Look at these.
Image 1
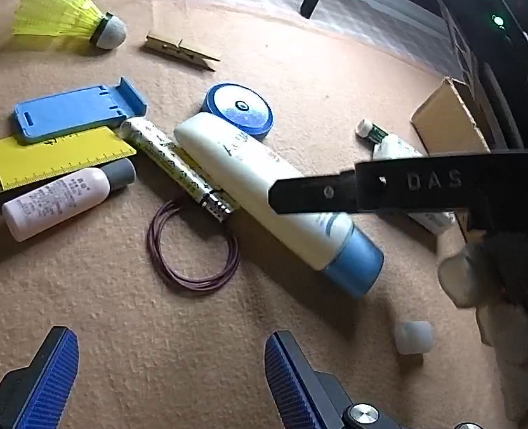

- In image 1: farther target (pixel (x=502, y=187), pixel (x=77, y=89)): pixel (x=77, y=89)
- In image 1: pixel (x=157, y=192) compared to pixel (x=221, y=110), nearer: pixel (x=157, y=192)
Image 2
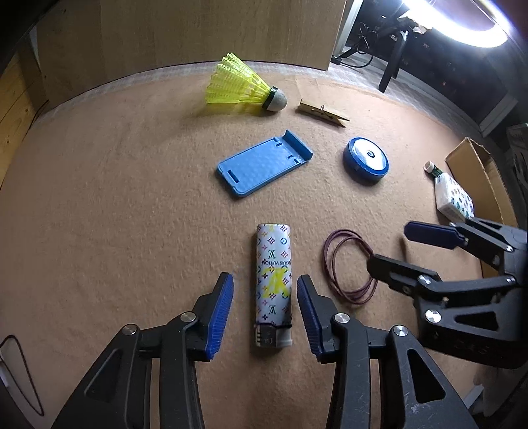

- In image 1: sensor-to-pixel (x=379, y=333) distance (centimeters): 23.6
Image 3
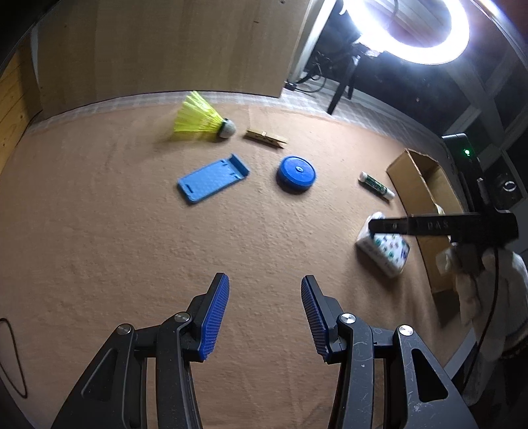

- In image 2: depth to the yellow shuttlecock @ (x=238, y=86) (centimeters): 16.1
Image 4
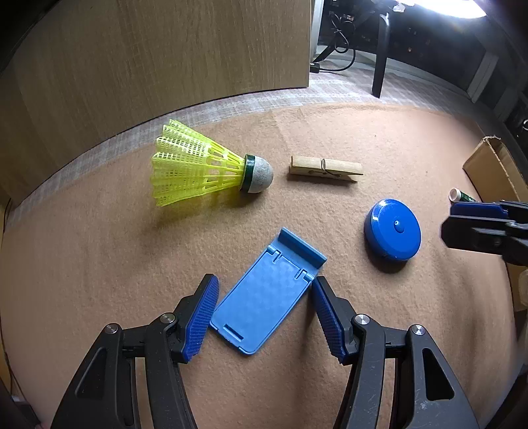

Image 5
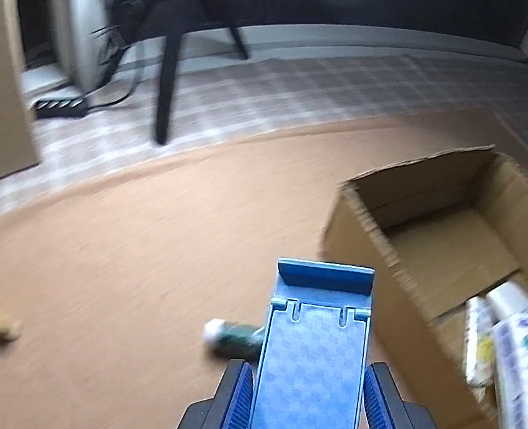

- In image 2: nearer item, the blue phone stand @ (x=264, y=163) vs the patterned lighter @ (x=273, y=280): patterned lighter
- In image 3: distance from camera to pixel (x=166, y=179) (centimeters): 21.1
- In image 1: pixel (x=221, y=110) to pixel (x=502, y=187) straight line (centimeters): 18.0
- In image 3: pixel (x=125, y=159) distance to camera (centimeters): 20.8
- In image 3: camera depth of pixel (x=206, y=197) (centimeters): 21.4
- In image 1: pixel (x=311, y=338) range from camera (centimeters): 21.3
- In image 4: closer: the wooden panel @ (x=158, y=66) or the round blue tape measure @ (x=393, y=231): round blue tape measure
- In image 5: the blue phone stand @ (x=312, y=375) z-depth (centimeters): 11.4
